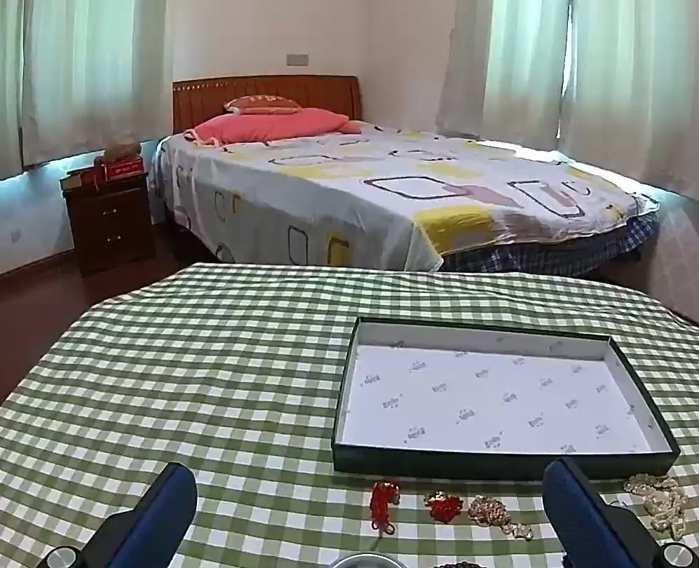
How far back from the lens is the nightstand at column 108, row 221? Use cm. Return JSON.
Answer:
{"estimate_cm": 196.0}
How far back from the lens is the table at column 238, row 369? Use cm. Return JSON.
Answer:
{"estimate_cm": 46.9}
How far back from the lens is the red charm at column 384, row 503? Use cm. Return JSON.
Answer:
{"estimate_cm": 29.6}
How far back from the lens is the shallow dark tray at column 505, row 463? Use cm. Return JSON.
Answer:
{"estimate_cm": 30.9}
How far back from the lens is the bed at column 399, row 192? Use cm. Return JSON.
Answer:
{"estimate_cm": 96.0}
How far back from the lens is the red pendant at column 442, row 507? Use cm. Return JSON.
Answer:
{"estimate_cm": 29.0}
